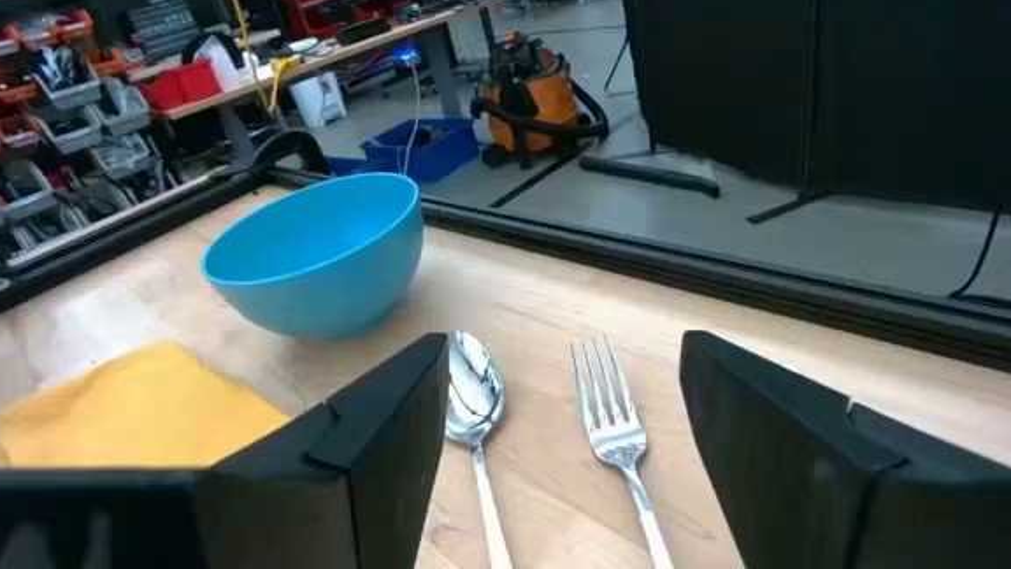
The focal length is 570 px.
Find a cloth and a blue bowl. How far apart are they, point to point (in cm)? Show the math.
Cloth: pixel (151, 411), depth ≈ 35.0 cm
Blue bowl: pixel (272, 253), depth ≈ 42.2 cm
Gap across the image ≈ 10.9 cm
Depth gap = 42.2 - 35.0 = 7.2 cm
Total distance = √(gap across the image² + depth gap²) = √(10.9² + 7.2²) = 13.1 cm
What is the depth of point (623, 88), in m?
3.667
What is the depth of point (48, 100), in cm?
179.7
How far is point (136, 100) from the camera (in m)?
1.953
